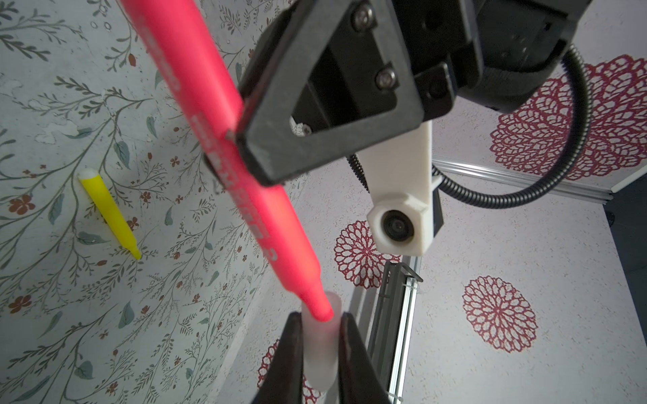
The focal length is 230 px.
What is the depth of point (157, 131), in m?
0.290
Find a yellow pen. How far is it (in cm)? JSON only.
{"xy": [91, 180], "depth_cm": 22.8}
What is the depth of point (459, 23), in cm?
8.5
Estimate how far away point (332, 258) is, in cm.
72.2
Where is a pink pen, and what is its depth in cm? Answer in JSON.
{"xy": [169, 24], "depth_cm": 4.8}
